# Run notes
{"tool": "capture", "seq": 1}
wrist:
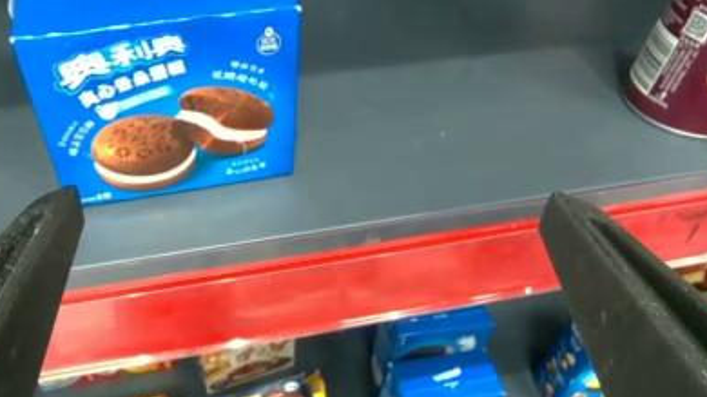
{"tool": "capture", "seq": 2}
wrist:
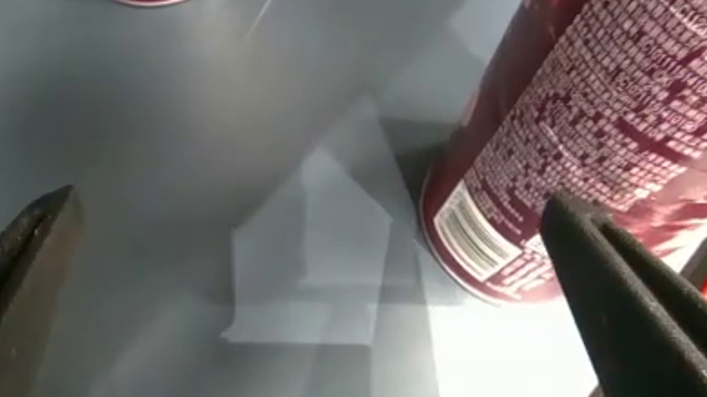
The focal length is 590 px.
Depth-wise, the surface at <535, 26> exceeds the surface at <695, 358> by 1.3in.
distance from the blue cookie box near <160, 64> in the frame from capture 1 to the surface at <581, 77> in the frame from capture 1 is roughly 10.2in
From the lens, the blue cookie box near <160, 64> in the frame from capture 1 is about 9.1in away.
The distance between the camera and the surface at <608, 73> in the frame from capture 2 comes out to 4.2in.
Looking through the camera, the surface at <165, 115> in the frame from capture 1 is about 9.7in away.
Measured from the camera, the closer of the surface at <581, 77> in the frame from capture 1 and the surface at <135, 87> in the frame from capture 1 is the surface at <135, 87> in the frame from capture 1.
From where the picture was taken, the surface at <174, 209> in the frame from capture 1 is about 10.6in away.
